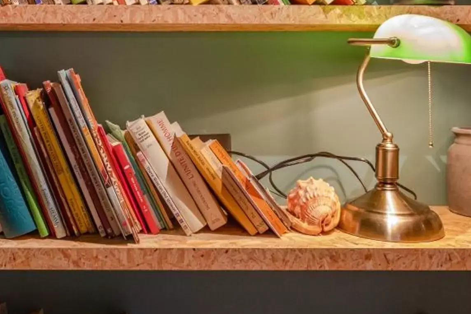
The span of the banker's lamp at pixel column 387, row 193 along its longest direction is 348 mm.
